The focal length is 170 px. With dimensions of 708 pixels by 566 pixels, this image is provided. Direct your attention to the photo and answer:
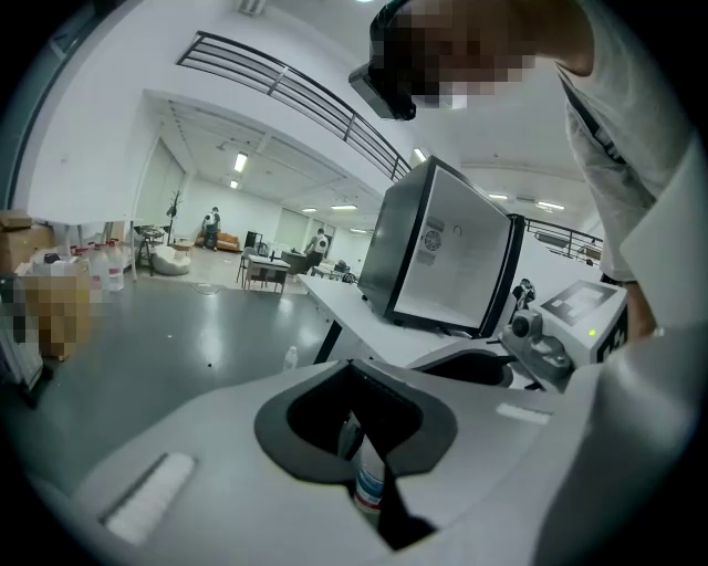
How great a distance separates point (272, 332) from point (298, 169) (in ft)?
11.74

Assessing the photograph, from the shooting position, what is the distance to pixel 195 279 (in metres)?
2.46

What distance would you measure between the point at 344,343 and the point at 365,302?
146.5 centimetres

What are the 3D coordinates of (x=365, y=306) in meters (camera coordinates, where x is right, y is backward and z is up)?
(0.059, -0.569, -0.096)

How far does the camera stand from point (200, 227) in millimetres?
4781

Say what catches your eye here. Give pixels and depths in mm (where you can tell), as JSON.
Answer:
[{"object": "blue-and-white label", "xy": [372, 486]}, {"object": "black fridge", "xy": [443, 253], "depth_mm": 653}, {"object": "small bottle", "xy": [289, 358], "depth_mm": 984}, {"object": "white table", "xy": [342, 305], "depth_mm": 507}]

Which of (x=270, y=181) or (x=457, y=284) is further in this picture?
(x=270, y=181)

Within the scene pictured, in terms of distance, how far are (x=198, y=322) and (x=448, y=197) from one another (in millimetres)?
1982

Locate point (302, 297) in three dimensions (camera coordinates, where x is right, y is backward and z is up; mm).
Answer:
(-803, -2836, -329)

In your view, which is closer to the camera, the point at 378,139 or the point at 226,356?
the point at 226,356

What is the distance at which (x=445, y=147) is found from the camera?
4.36 meters

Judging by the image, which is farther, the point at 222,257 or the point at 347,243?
the point at 347,243

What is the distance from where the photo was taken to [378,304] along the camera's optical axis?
47.7 cm

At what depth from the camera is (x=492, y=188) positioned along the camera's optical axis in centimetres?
536.3

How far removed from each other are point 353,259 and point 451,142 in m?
6.38

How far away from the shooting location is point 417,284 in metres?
0.67

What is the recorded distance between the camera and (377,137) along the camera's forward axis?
119.28 inches

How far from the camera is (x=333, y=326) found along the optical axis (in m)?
0.71
